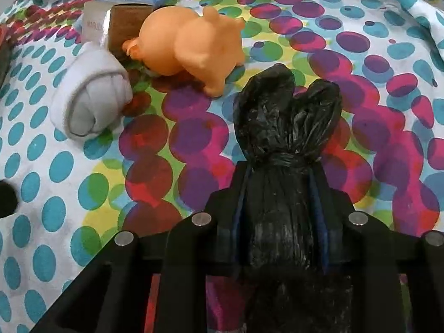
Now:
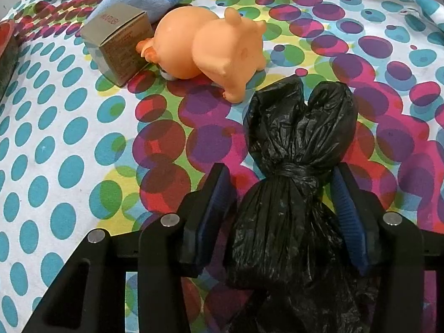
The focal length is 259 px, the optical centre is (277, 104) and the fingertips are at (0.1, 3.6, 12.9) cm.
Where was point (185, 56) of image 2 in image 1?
[167, 53]
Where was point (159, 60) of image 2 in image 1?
[144, 57]
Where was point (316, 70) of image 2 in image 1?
[293, 65]
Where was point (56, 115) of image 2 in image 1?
[48, 114]
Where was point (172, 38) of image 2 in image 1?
[156, 36]
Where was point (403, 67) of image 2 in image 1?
[381, 60]
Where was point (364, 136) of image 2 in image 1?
[340, 126]
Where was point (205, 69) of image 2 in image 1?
[186, 64]
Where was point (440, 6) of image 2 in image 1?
[418, 0]
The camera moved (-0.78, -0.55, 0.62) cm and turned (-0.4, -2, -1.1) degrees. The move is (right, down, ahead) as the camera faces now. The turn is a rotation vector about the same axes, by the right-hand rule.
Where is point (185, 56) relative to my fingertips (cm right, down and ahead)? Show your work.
Same point in image 1: (167, 53)
Lens distortion: too large to triangulate
Depth by eye ≈ 14.3 cm
Right of the camera ≈ -5.4 cm
Down from the camera ≈ -2.8 cm
From the fingertips = (right, down, depth) - fingertips = (-5.4, -2.8, 14.3) - (0.1, 3.6, 12.9) = (-5.5, -6.4, 1.4) cm
Between the fingers? no
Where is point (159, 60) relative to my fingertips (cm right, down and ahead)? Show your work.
Same point in image 1: (144, 57)
Lens distortion: too large to triangulate
Depth by eye ≈ 14.5 cm
Right of the camera ≈ -7.2 cm
Down from the camera ≈ -2.7 cm
From the fingertips = (right, down, depth) - fingertips = (-7.2, -2.7, 14.5) - (0.1, 3.6, 12.9) = (-7.3, -6.3, 1.6) cm
Between the fingers? no
